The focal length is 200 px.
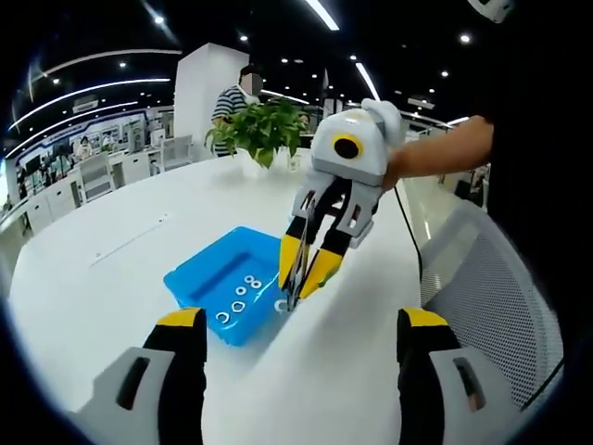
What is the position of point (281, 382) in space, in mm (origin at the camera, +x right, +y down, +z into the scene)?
(-20, 165, 153)

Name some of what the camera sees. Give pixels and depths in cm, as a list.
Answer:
- blue container (208, 273): 26.6 cm

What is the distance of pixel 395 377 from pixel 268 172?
872 millimetres

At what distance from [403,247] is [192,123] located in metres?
3.434

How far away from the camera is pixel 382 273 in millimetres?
318

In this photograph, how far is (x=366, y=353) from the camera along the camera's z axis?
186mm

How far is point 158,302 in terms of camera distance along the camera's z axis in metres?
0.214

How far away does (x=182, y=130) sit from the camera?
2.689 metres

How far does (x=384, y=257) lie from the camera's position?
363 mm

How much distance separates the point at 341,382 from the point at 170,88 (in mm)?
5796

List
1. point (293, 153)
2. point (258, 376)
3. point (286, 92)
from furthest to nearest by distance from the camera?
point (286, 92) → point (293, 153) → point (258, 376)

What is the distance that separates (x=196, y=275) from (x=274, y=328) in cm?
13.2

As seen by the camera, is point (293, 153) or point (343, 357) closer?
point (343, 357)

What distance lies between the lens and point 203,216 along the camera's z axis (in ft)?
1.508

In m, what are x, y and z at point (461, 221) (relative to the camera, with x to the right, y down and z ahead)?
(0.319, -0.005, 0.291)

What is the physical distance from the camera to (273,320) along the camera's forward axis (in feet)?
0.745

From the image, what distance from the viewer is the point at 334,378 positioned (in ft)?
0.519

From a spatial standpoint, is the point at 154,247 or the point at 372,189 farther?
the point at 154,247
